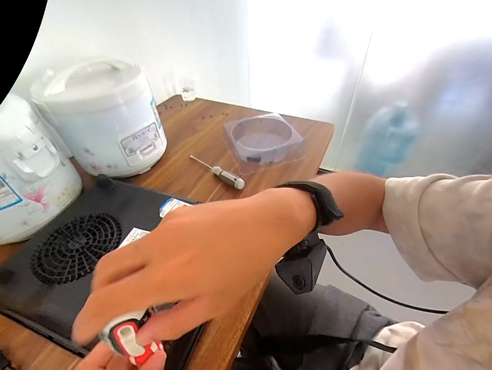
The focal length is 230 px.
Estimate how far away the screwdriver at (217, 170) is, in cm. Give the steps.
Edge pixels: (190, 155), (244, 187)
True size across the view ≈ 14.5 cm
Size in pixels = √((244 - 190)² + (187 - 155)²) = 63 px
Depth = focal length × true size / size in pixels = 230 × 14.5 / 63 = 52.9 cm
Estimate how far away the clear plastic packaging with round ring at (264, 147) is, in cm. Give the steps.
Edge pixels: (231, 152), (297, 132)
True size across the view ≈ 18.1 cm
Size in pixels = √((297 - 231)² + (152 - 132)²) = 69 px
Depth = focal length × true size / size in pixels = 230 × 18.1 / 69 = 60.3 cm
